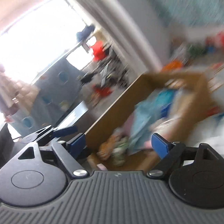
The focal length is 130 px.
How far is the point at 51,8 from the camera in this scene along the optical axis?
72.97 inches

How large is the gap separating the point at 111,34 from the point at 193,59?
3.747 ft

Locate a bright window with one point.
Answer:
[30,43]

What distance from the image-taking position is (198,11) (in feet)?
3.052

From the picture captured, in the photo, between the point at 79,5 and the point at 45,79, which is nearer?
the point at 79,5

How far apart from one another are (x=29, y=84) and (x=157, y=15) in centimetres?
223.4

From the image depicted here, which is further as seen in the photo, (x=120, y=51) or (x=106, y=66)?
(x=106, y=66)

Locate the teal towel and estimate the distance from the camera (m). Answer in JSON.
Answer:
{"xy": [143, 117], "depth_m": 0.434}

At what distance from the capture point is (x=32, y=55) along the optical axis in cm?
200.9

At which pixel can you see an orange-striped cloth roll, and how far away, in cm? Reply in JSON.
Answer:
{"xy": [106, 148], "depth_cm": 46.4}

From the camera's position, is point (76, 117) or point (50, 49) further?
point (50, 49)

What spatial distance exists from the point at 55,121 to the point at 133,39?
1.909m

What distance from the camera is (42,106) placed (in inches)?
82.94

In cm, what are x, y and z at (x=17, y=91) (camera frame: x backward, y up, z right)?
(-137.2, 24.6, -126.5)

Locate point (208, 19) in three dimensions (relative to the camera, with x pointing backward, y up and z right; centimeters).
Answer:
(-91.6, 111.1, 117.1)

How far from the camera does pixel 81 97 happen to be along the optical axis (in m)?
2.443

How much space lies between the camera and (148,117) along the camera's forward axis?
42.1 centimetres

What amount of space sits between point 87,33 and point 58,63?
0.764 metres

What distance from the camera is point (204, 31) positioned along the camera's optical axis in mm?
1100

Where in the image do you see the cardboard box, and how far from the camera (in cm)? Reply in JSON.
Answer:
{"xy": [112, 113], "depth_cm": 52.5}

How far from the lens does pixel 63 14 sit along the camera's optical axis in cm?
202.3
